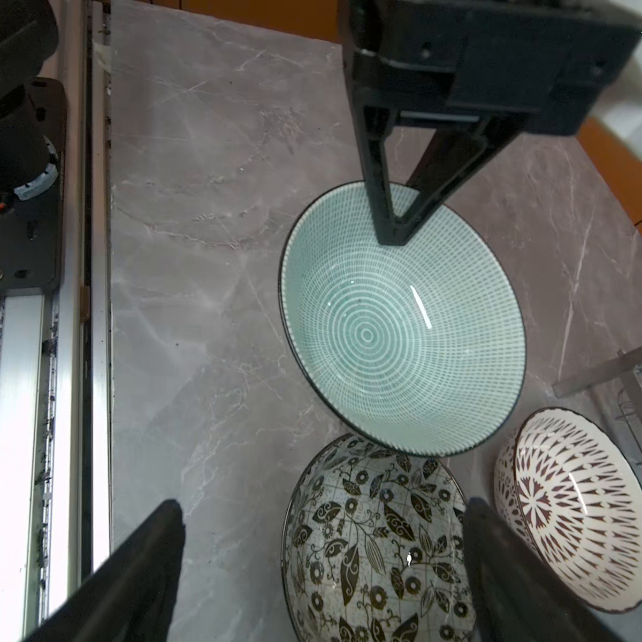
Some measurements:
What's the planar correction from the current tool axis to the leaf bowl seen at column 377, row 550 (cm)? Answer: Before approaching the leaf bowl seen at column 377, row 550, the arm must first move 3 cm to the right and 15 cm down.
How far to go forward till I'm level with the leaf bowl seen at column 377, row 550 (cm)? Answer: Ignoring sideways offset, the leaf bowl seen at column 377, row 550 is ahead of the fingertips along the gripper's pointing direction by 8 cm.
